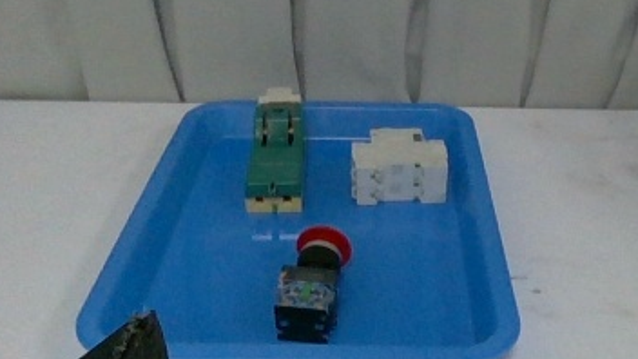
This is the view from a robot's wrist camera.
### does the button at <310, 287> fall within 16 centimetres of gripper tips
no

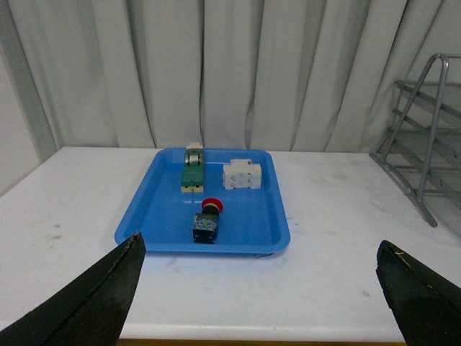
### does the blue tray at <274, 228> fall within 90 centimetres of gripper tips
yes

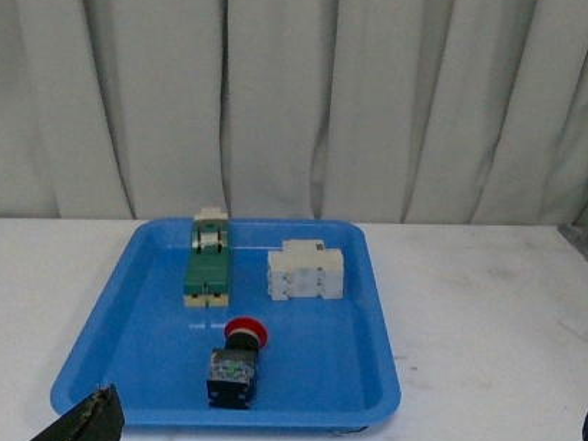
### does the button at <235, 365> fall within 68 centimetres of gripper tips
yes

